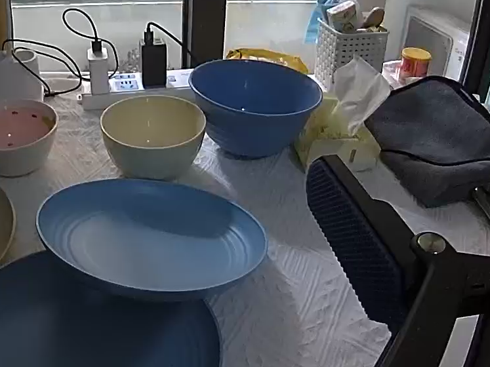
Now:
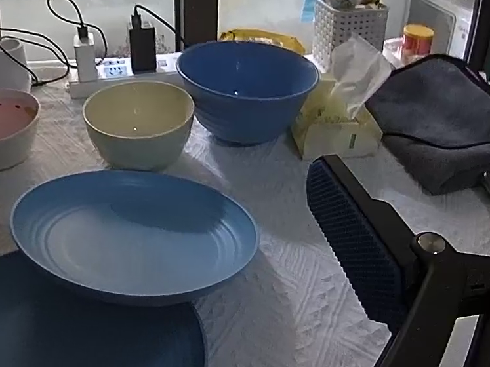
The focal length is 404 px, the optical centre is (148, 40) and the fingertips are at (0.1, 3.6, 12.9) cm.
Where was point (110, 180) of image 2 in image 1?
[126, 188]
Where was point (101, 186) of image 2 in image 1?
[117, 193]
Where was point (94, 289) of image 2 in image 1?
[116, 284]
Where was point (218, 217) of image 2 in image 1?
[227, 224]
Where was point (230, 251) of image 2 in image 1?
[239, 255]
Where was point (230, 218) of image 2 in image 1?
[239, 225]
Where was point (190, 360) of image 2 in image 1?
[204, 354]
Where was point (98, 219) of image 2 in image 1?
[116, 223]
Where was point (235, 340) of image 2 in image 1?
[245, 336]
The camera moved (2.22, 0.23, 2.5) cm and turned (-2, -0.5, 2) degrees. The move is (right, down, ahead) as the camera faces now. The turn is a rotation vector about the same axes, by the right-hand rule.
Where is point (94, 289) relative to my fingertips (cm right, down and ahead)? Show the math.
In image 1: (116, 284)
Lens distortion: too large to triangulate
Depth ≈ 20.8 cm
Right of the camera ≈ -3.2 cm
Down from the camera ≈ 15.0 cm
From the fingertips = (right, down, depth) - fingertips = (-3.2, 15.0, 20.8) - (0.1, 3.6, 12.9) = (-3.3, 11.4, 7.9) cm
Between the fingers? no
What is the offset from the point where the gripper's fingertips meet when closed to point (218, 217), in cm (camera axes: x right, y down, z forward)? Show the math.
In image 1: (227, 224)
Lens distortion: too large to triangulate
Depth ≈ 32.1 cm
Right of the camera ≈ 6.0 cm
Down from the camera ≈ 15.3 cm
From the fingertips = (right, down, depth) - fingertips = (6.0, 15.3, 32.1) - (0.1, 3.6, 12.9) = (5.9, 11.7, 19.2) cm
Between the fingers? no
